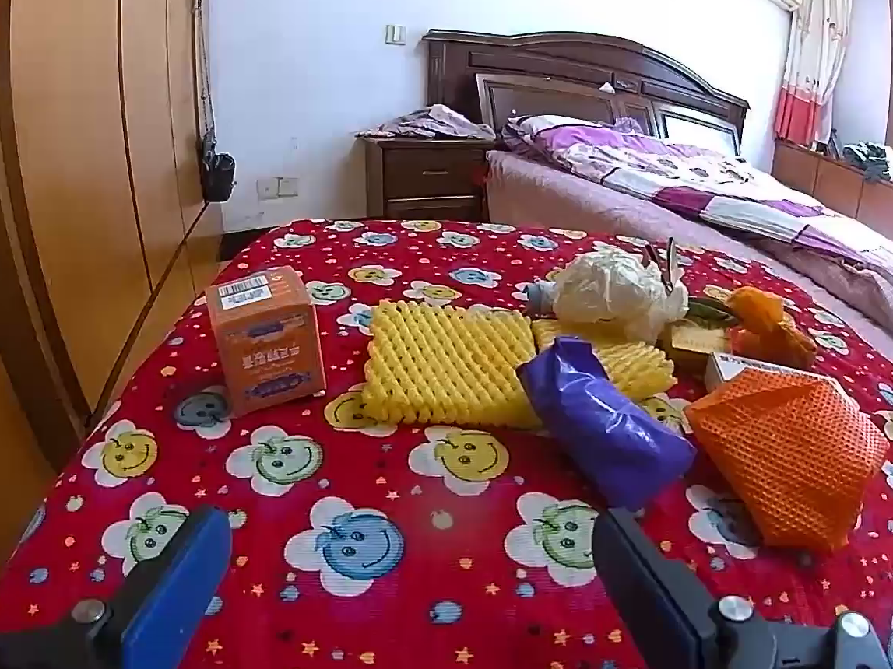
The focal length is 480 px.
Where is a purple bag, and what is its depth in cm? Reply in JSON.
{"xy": [607, 423], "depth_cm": 16.4}
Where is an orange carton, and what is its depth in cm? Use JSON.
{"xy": [268, 341], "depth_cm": 19.4}
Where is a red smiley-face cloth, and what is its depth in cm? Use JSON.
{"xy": [420, 641], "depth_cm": 12.3}
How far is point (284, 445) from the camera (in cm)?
19.1
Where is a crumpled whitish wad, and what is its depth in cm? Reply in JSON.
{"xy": [619, 295], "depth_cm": 22.4}
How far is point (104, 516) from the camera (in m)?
0.152
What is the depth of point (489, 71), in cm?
178.2
